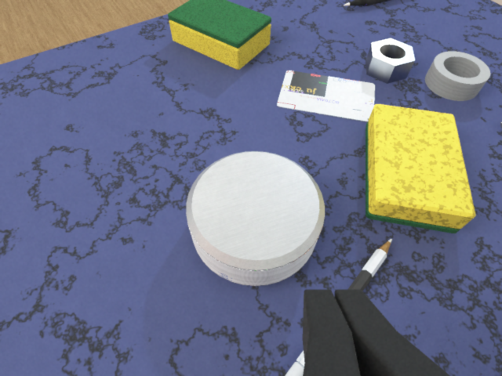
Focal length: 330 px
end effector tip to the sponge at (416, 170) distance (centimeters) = 15.5
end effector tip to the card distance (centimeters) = 23.8
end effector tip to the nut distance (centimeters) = 27.0
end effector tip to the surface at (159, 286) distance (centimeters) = 12.7
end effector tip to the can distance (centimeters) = 9.0
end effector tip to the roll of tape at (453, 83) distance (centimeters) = 27.6
